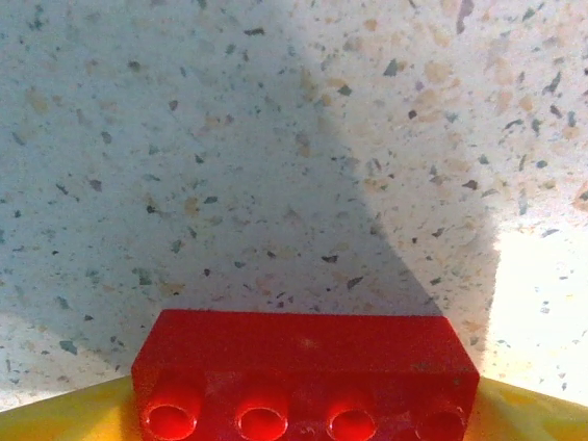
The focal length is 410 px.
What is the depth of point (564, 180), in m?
0.078
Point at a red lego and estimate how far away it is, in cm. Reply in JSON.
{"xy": [258, 403], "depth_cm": 7.1}
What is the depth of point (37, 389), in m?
0.098
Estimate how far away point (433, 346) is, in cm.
8.1
